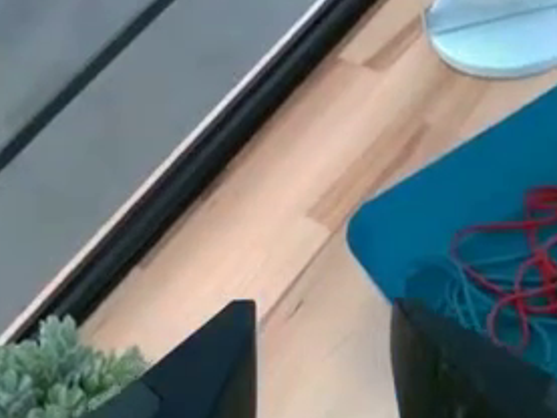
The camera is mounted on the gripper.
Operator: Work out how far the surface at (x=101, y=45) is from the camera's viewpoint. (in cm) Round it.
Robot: 209 cm.
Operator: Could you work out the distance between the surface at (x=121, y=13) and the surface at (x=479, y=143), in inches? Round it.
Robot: 80 in.
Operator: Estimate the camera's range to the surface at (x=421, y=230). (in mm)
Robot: 332 mm.
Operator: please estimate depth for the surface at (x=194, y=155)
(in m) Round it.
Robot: 0.43 m.
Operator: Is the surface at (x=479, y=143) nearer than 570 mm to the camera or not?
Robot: Yes.
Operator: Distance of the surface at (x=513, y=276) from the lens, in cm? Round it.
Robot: 33 cm.
